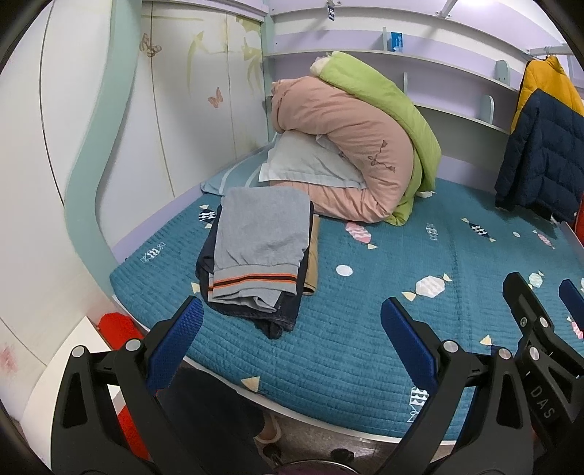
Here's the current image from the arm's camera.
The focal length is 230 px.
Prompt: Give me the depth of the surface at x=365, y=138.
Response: That's 23.0 inches.

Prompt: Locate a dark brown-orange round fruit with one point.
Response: I'd need a view that shows the dark brown-orange round fruit, and this one doesn't.

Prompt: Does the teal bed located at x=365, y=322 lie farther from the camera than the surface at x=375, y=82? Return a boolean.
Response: False

